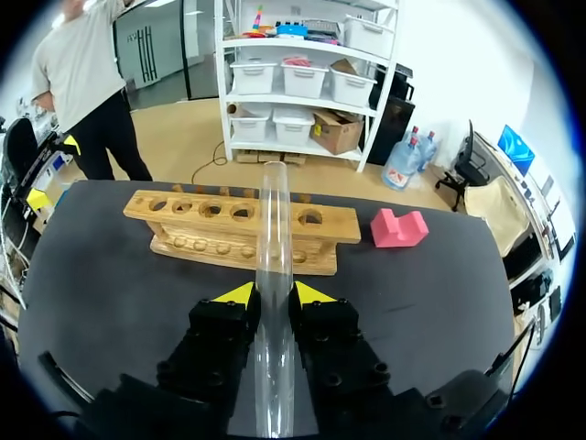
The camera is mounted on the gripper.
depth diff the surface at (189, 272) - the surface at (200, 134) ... -168.0cm
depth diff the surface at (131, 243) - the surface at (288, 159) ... -133.1cm
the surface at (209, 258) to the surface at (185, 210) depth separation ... 4.4cm
